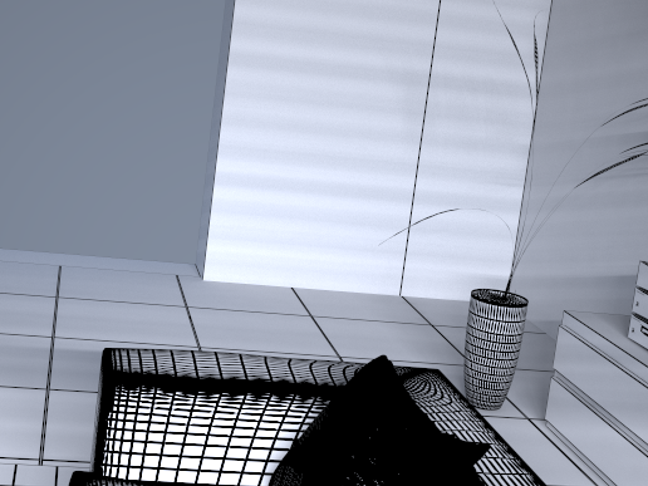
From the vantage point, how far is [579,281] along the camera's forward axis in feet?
17.5

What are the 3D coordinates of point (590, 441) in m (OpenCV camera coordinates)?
(0.90, 0.67, 3.90)

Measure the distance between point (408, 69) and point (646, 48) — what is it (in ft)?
4.29

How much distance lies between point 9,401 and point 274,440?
147 cm

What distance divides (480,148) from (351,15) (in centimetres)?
100

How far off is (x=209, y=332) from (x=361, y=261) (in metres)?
1.28

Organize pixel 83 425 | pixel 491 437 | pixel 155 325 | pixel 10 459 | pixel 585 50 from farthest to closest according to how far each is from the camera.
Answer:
pixel 585 50
pixel 155 325
pixel 83 425
pixel 10 459
pixel 491 437

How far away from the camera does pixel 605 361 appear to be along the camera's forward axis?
12.6 ft

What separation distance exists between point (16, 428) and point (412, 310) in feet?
8.56

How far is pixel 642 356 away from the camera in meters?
3.73

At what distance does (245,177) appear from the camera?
5687 mm

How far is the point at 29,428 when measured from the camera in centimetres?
358

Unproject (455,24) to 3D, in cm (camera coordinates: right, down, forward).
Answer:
(68, -114, 574)

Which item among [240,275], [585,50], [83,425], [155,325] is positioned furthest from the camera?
[240,275]

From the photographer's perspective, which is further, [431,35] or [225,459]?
[431,35]

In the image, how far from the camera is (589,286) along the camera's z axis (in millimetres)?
5227

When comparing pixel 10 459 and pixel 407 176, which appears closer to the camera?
pixel 10 459

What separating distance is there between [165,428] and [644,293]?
1.90 meters

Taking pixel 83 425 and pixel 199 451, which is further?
pixel 83 425

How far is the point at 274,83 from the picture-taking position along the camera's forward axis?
18.4 feet

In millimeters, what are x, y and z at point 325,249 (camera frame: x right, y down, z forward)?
(8, 30, 5863)

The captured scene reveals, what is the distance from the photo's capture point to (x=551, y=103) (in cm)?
574

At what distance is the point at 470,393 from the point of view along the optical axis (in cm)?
437
